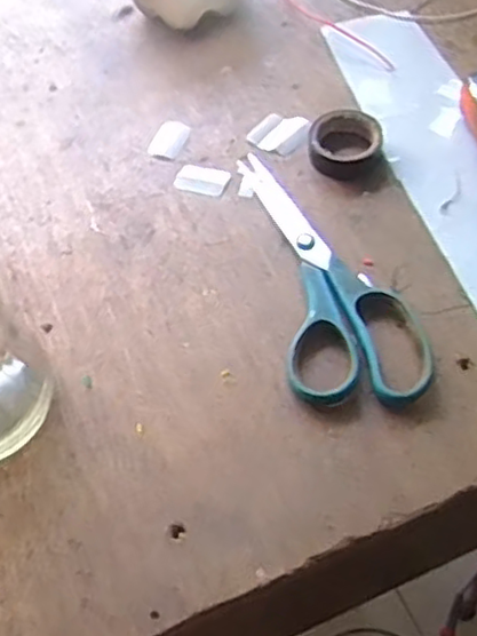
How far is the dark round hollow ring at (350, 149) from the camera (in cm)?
50.2
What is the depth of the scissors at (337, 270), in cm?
45.0
